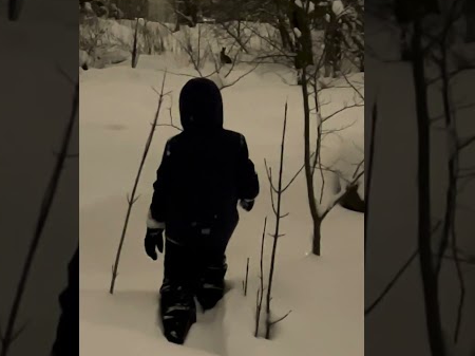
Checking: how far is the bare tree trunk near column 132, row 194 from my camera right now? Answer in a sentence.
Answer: The bare tree trunk near column 132, row 194 appears at a camera distance of 4.53 meters.
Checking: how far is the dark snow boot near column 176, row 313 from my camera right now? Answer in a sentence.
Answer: The dark snow boot near column 176, row 313 appears at a camera distance of 4.04 meters.
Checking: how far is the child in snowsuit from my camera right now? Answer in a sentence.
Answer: The child in snowsuit appears at a camera distance of 4.20 meters.
